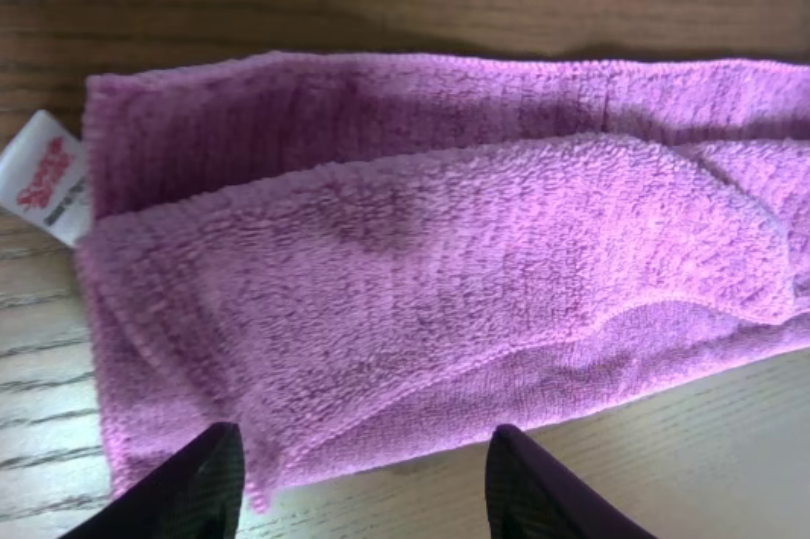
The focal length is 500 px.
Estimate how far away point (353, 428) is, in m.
0.146
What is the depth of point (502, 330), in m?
0.151
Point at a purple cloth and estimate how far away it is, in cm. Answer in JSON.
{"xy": [426, 248], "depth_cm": 13.0}
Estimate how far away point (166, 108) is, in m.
0.109
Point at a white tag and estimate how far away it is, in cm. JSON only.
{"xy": [34, 179], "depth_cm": 11.3}
